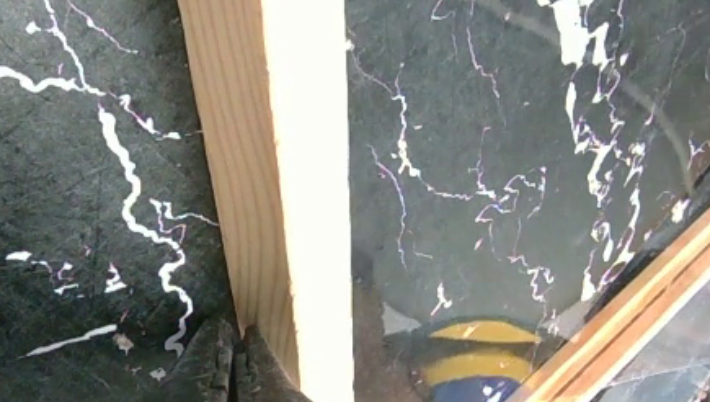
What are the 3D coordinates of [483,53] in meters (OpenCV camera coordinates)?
(0.029, -0.034, 0.172)

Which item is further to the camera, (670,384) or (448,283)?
(670,384)

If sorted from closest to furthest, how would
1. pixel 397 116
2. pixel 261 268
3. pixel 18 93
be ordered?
pixel 18 93, pixel 261 268, pixel 397 116

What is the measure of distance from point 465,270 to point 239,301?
99 mm

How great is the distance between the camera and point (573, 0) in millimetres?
192

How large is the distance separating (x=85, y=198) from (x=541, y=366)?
26.7cm

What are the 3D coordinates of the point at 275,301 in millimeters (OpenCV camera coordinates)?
(-16, 19, 135)

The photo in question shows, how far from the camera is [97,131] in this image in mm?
102

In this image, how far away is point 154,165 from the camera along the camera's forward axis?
11.3 cm

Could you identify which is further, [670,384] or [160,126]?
[670,384]

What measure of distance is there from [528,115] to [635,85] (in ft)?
0.219

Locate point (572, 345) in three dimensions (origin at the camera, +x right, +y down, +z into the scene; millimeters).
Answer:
(98, 67, 339)

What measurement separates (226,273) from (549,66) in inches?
4.29

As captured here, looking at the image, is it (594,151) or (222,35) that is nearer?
(222,35)

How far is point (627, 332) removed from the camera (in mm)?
365

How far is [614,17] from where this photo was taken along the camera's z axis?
21.4 centimetres

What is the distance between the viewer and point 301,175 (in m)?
0.120

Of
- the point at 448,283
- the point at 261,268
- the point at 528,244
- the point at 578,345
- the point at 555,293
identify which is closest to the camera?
the point at 261,268

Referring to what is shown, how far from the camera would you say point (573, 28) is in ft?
0.655

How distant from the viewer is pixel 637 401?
1.876 ft

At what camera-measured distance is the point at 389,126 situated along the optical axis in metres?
0.158
